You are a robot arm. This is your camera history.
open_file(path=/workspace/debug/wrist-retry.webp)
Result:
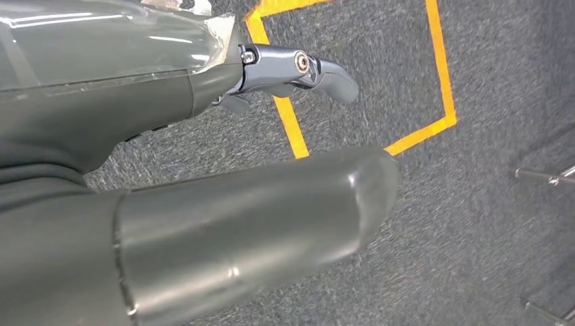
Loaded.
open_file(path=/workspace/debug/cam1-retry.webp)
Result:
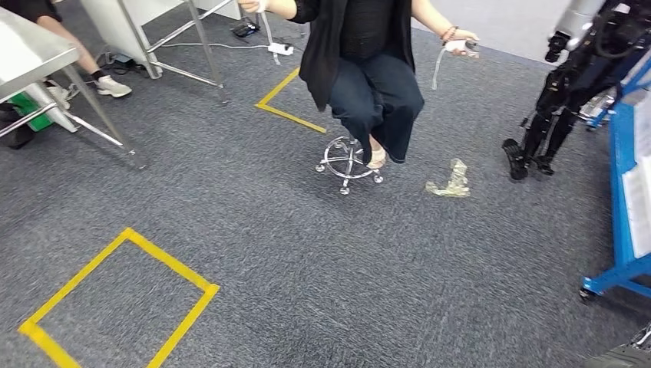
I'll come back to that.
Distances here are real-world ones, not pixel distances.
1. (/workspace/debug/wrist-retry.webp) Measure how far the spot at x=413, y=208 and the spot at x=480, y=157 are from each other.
They're about 31.0 centimetres apart.
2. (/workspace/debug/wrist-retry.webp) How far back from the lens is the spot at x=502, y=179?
I'd estimate 110.4 centimetres.
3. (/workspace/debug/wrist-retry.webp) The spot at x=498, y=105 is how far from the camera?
It's roughly 98.4 centimetres from the lens.
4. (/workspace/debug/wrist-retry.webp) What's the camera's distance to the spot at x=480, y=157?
I'd estimate 103.0 centimetres.
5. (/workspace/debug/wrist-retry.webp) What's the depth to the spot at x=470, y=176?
104.4 centimetres or so.
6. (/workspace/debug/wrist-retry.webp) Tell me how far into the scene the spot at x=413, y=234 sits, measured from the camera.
It's roughly 103.2 centimetres from the lens.
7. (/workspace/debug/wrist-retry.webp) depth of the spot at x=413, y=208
The spot at x=413, y=208 sits about 99.3 centimetres away.
